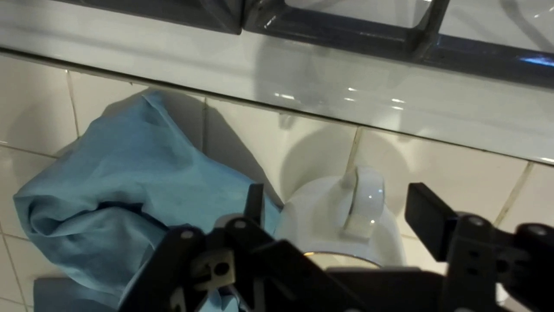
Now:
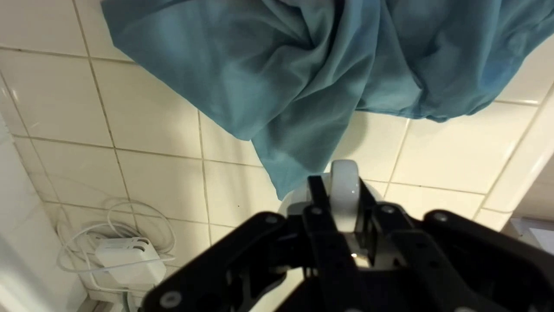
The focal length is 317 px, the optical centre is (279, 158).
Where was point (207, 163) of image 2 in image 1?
out of view
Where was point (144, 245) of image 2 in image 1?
out of view
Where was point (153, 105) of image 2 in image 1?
out of view
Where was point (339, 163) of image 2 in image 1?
moved
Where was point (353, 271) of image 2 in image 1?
on the gripper
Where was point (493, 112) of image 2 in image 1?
out of view
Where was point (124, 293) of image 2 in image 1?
out of view
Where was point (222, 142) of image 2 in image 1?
out of view
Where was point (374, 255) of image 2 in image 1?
on the gripper
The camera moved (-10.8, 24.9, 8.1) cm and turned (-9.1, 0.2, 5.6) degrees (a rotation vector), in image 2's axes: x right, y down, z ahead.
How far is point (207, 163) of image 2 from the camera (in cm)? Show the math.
Same point in image 1: out of view, so can't triangulate
Depth ~ 38.7 cm
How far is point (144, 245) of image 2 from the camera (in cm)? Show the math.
Same point in image 1: out of view, so can't triangulate
Depth ~ 45.9 cm
